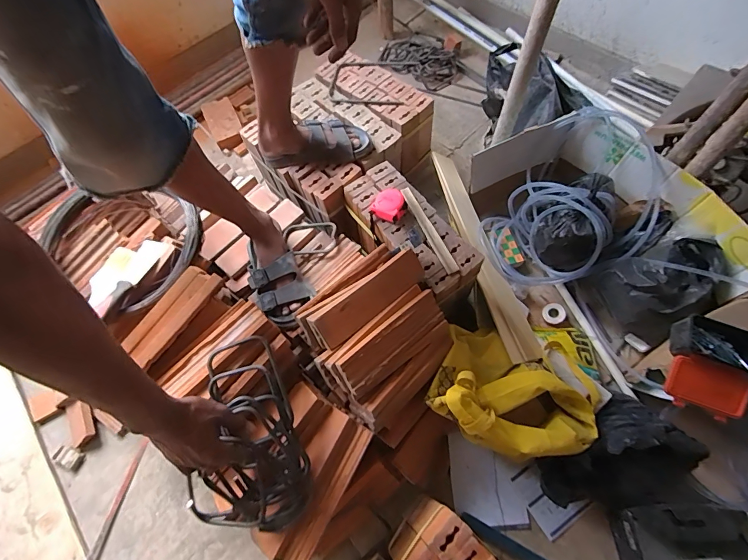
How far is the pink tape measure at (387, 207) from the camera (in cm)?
84.9
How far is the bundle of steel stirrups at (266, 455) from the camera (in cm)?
60.9
